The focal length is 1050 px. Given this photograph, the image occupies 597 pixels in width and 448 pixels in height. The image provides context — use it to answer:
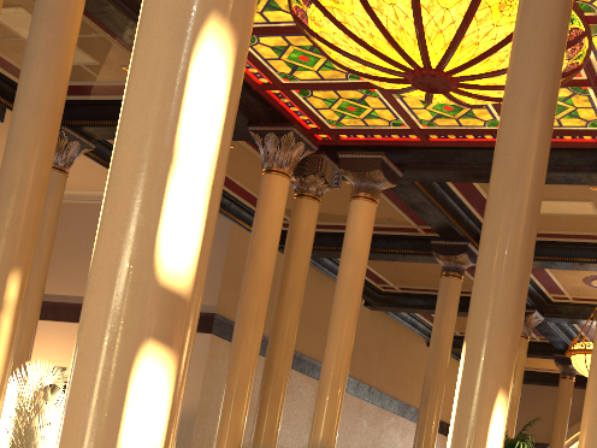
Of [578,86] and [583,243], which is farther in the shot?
[583,243]

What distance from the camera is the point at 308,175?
14033mm

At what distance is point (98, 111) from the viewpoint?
14864 mm

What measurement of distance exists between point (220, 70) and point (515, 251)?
338 cm

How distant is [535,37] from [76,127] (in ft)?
30.4

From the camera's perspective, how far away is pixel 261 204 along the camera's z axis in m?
13.3

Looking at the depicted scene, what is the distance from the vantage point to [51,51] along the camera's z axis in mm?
8801

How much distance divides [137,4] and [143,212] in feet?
28.0

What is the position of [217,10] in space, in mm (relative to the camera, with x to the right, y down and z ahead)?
(-247, -645, 3567)

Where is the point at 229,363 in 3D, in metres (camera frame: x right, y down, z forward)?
(-0.82, 1.67, 12.84)

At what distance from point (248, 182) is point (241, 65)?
1324 cm

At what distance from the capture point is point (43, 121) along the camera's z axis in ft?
28.4

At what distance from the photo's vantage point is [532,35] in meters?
6.87

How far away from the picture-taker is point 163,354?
3.29 meters

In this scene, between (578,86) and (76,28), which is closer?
(76,28)

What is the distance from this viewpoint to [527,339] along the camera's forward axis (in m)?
19.9

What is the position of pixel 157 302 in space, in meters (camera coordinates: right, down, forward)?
(-0.42, 0.24, 3.31)

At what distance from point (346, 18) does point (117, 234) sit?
7.26 m

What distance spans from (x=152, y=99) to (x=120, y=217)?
14.9 inches

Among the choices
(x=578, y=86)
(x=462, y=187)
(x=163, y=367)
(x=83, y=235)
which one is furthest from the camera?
(x=83, y=235)

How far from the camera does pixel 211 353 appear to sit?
57.3ft

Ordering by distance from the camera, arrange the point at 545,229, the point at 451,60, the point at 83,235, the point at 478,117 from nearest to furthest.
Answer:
the point at 451,60 < the point at 478,117 < the point at 545,229 < the point at 83,235

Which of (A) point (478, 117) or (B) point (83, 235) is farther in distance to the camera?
(B) point (83, 235)
